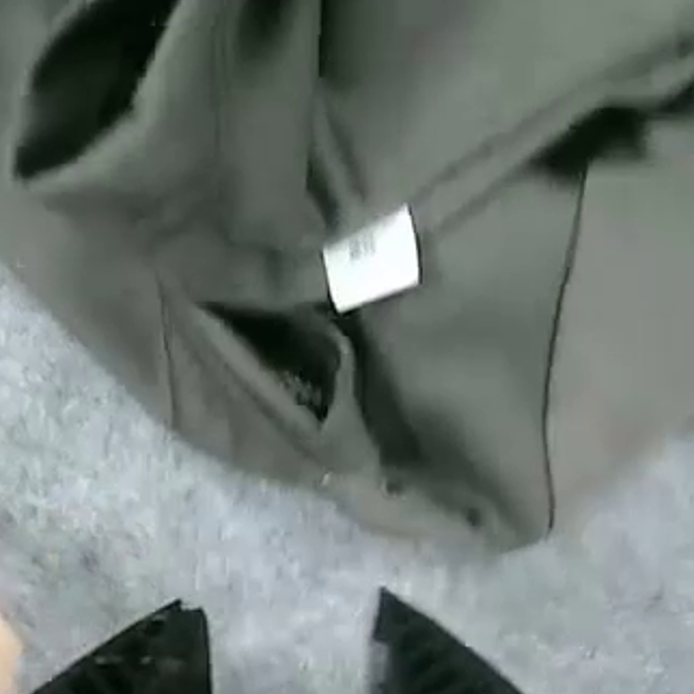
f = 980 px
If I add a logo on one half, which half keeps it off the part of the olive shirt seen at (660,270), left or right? left
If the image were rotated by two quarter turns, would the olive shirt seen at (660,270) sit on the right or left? left
